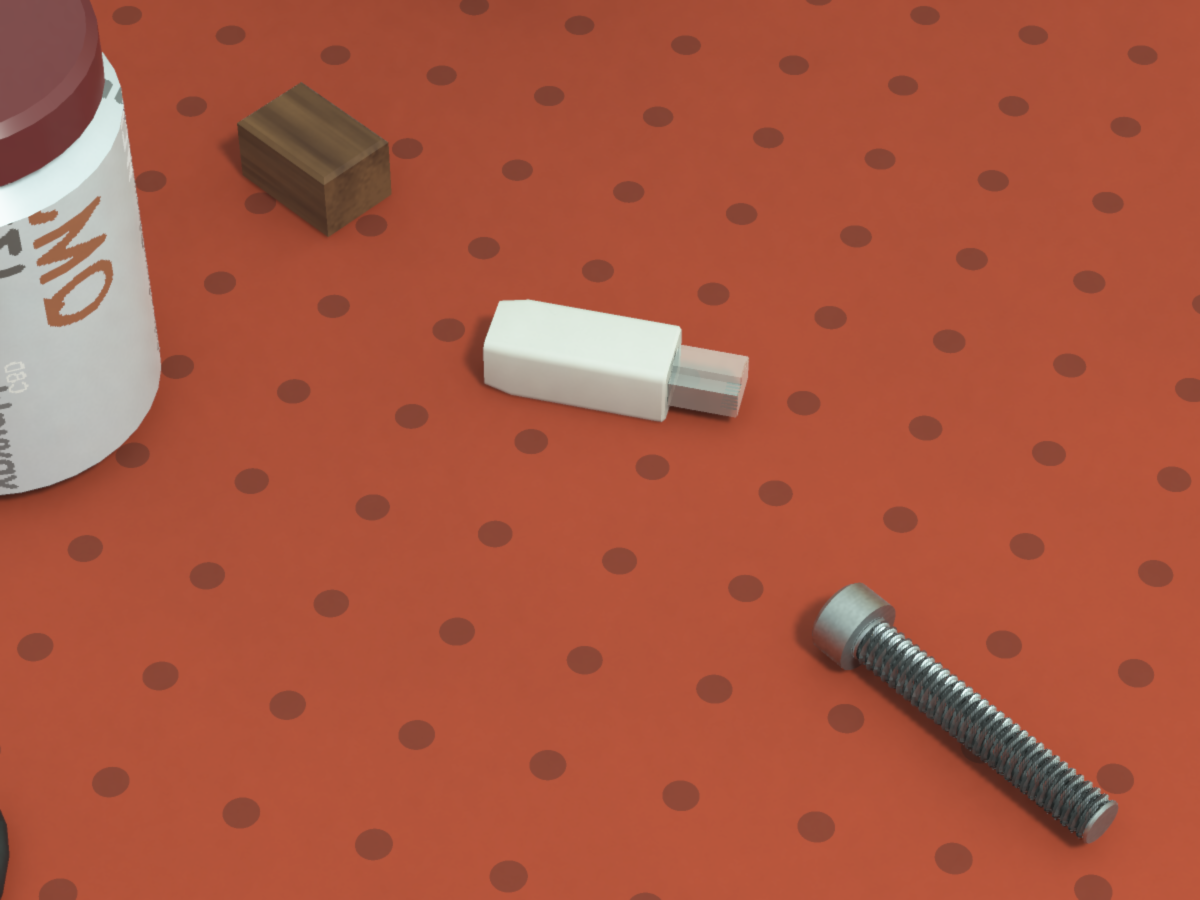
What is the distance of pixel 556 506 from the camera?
2.025ft

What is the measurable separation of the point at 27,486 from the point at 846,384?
17.3 cm

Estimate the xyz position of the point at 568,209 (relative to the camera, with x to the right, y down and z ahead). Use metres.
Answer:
(-0.007, -0.054, 0.676)

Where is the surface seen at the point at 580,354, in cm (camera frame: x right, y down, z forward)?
(-0.4, -2.0, 62.5)

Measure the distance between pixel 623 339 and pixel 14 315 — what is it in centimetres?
12.9

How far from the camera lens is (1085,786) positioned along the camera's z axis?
0.557 metres

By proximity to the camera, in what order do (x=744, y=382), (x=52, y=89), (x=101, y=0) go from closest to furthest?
1. (x=52, y=89)
2. (x=744, y=382)
3. (x=101, y=0)

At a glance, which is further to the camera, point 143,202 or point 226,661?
point 143,202

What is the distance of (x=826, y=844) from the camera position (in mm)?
562

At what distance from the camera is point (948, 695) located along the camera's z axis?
0.571 m

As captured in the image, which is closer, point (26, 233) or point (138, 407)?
point (26, 233)

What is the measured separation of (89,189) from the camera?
569 mm

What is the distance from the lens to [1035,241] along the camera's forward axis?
2.198 ft

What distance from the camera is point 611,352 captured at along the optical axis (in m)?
0.626

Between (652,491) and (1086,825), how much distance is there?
12.0cm

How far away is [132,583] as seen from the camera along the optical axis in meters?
0.603

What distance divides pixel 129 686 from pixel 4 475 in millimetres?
54
